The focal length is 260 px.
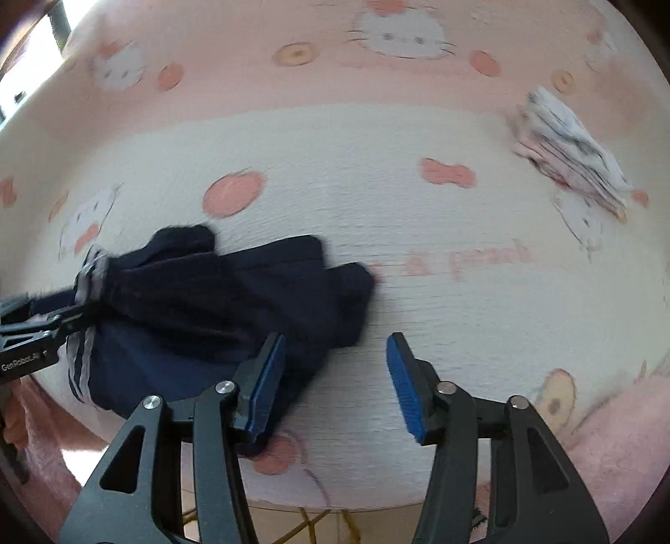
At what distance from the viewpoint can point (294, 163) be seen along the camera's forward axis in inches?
7.98

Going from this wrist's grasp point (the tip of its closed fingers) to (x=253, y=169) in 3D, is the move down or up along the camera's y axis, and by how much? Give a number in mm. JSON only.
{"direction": "up", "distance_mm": 129}

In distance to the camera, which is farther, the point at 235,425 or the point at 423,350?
the point at 423,350

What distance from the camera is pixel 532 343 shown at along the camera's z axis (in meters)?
0.15

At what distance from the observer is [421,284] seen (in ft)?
0.54

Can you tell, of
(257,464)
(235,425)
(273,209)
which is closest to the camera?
(235,425)

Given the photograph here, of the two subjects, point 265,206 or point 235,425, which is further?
point 265,206

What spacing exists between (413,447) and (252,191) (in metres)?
0.22

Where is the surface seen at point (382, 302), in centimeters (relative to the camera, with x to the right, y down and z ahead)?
(3.0, 1.6, 16.0)

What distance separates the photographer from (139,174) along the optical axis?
212 mm

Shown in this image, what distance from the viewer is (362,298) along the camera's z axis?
15.1 cm

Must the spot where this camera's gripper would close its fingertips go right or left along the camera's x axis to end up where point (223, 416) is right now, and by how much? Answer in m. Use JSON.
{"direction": "left", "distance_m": 0.034}

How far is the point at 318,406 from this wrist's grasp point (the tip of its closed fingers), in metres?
0.04

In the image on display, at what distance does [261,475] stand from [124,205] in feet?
0.90

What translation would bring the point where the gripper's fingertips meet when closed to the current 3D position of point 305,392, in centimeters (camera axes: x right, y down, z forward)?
(-1.9, 3.2, 1.2)

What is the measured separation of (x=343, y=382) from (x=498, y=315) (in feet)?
0.38

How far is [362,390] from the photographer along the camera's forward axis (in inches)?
5.56

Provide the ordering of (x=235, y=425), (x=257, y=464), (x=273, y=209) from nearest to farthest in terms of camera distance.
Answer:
(x=235, y=425) → (x=257, y=464) → (x=273, y=209)

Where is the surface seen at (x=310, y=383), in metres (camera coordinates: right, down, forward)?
(-0.014, 0.064, 0.143)

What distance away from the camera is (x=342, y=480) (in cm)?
11.9

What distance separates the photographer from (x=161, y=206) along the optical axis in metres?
0.19

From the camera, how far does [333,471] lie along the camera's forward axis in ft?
0.40

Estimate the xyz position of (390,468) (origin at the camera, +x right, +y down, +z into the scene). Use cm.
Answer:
(3.4, 11.6, 12.1)

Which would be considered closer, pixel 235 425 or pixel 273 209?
pixel 235 425

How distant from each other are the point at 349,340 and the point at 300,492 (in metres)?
0.10

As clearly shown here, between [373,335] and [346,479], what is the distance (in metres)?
0.09

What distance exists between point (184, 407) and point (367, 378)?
0.344 ft
